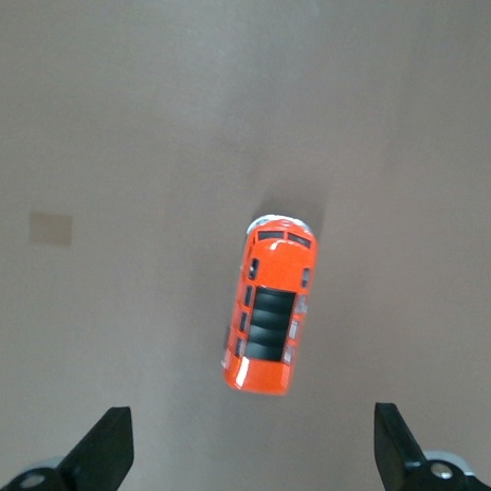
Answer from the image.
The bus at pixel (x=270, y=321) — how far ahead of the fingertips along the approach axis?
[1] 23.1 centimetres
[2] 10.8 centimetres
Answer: 2
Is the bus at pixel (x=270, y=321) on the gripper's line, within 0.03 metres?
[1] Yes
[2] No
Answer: 1
